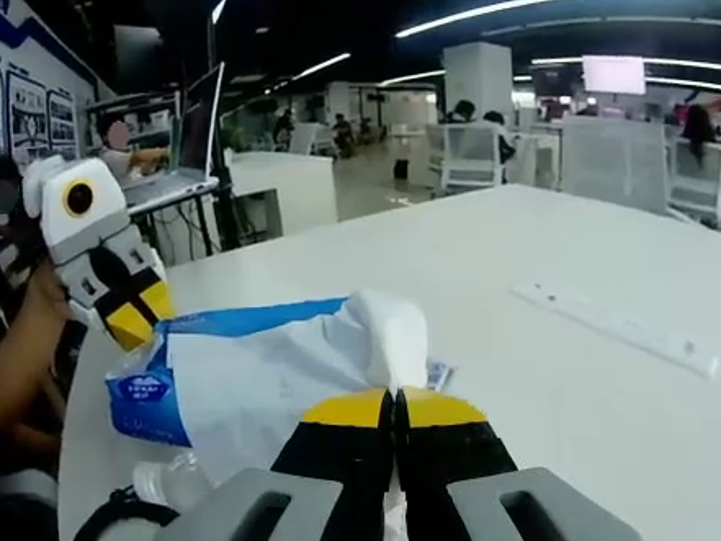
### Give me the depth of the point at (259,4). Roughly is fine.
about 328 centimeters

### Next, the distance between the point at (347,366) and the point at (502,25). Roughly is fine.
about 548 centimeters

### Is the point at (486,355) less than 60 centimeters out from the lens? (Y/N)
Y

